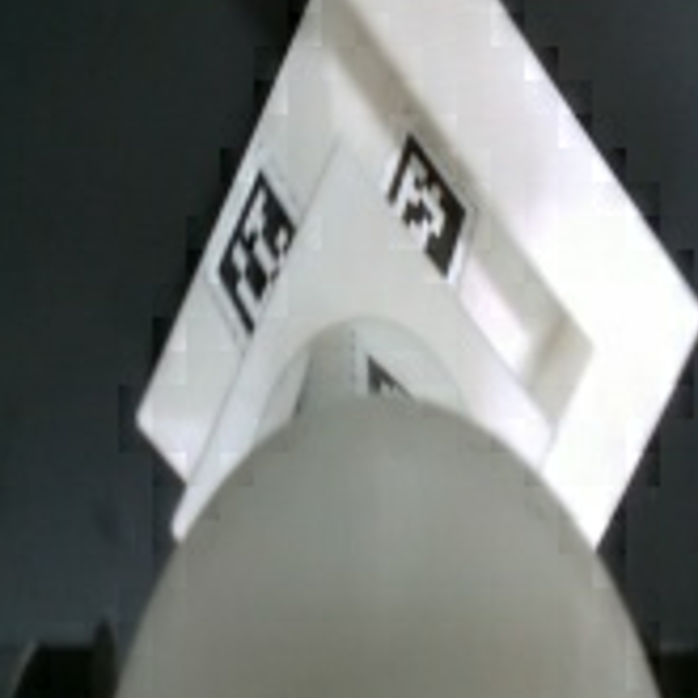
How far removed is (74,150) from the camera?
0.605ft

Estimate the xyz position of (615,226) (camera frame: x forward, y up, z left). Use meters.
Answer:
(0.165, 0.017, -0.065)

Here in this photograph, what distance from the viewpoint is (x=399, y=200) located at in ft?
0.566

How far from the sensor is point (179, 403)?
0.596 ft

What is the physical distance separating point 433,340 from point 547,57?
0.264 ft

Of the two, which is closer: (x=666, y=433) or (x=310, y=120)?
(x=310, y=120)

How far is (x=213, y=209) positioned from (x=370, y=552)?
0.133m

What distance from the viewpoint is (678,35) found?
0.618 feet

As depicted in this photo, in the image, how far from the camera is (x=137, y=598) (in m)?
0.202

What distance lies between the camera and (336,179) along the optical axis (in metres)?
0.127

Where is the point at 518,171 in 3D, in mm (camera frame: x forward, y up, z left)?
(161, 24, -40)

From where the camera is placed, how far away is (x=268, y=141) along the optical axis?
6.90 inches

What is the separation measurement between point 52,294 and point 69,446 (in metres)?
0.026

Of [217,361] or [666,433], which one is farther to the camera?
[666,433]

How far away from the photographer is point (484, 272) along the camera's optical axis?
0.597 feet

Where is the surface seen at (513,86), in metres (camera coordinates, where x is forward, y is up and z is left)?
(0.158, 0.035, -0.039)

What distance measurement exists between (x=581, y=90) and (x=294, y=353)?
0.342 ft

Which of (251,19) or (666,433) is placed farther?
(666,433)

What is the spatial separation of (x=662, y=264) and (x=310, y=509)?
0.130 metres

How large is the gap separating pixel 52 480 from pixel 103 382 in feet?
0.076

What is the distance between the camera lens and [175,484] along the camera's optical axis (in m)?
0.198
